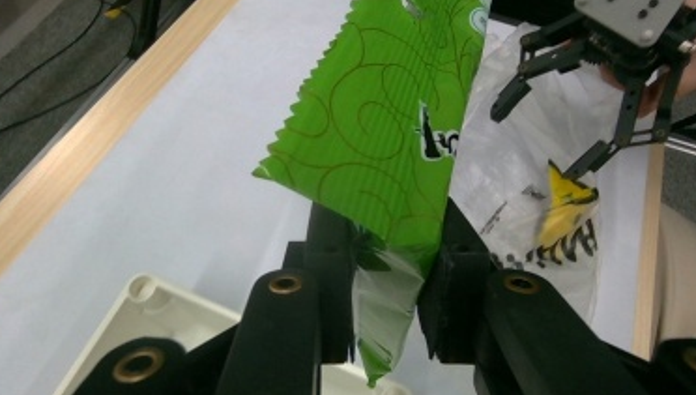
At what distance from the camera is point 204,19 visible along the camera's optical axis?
18.99 inches

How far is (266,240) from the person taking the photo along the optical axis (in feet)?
1.177

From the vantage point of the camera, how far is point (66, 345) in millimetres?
308

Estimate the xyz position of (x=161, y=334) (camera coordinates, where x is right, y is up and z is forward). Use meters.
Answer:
(-0.136, -0.100, 0.293)

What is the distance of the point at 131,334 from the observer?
0.268 metres

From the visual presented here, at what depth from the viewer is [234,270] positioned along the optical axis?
1.130ft

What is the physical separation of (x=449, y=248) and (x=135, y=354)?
0.186ft

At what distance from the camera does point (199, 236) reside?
356 millimetres

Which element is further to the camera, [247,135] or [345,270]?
[247,135]

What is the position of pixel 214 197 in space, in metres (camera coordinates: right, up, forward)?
(-0.124, 0.000, 0.374)

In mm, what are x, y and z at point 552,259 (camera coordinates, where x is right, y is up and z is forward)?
(158, -48, 316)

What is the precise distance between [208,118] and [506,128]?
11.97 inches

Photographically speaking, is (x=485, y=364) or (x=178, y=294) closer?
(x=485, y=364)

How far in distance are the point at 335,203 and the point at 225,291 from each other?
11.42 inches

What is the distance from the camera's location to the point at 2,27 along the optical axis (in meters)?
1.329

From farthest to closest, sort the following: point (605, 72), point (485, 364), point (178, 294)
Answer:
1. point (605, 72)
2. point (178, 294)
3. point (485, 364)

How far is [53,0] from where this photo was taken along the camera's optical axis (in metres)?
1.446

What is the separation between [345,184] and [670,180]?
1535 millimetres

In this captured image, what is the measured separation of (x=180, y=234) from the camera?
35.6cm

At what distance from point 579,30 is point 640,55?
0.063 m

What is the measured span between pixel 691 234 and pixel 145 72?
0.651 metres

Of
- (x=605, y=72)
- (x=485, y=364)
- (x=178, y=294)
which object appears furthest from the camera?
(x=605, y=72)

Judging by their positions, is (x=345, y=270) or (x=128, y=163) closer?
(x=345, y=270)
